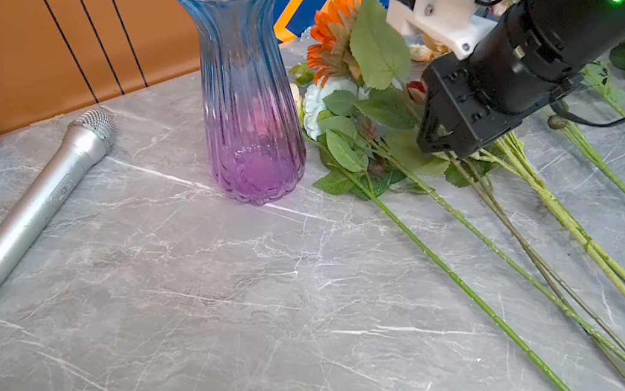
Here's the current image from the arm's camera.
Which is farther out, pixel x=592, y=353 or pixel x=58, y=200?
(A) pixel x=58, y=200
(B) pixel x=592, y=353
(A) pixel x=58, y=200
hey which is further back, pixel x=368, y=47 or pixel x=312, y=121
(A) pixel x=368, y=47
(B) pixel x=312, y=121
(B) pixel x=312, y=121
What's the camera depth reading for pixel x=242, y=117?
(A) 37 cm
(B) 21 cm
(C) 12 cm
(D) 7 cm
(A) 37 cm
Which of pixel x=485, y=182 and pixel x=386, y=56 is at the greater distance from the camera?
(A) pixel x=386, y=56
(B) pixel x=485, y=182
(B) pixel x=485, y=182
